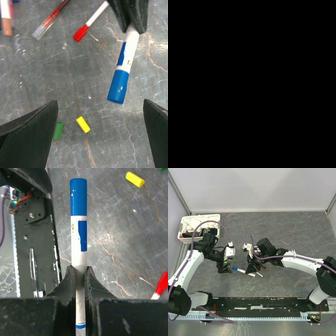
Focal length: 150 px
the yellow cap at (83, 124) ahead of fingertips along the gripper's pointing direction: 4 cm
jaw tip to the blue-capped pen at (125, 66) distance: 4 cm
